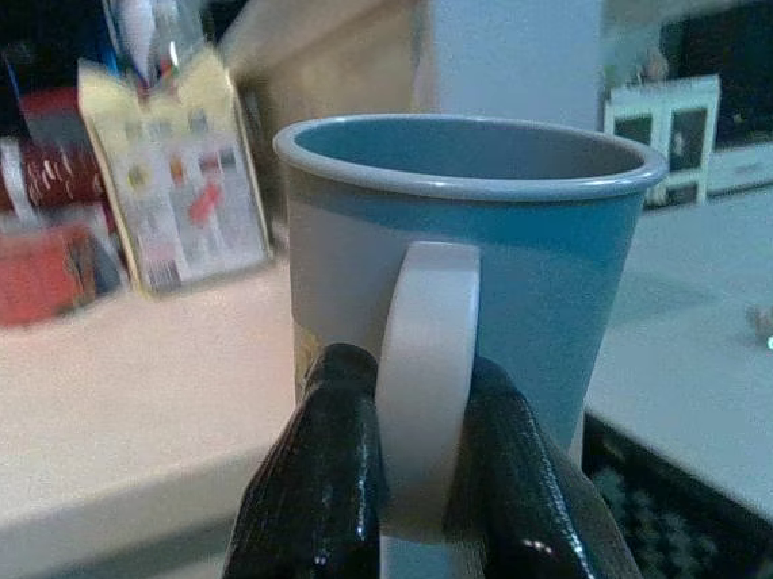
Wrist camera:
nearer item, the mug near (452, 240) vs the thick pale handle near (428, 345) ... thick pale handle
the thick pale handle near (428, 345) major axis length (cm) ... 4.8
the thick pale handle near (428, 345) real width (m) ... 0.012
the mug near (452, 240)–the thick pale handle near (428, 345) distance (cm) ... 2.9
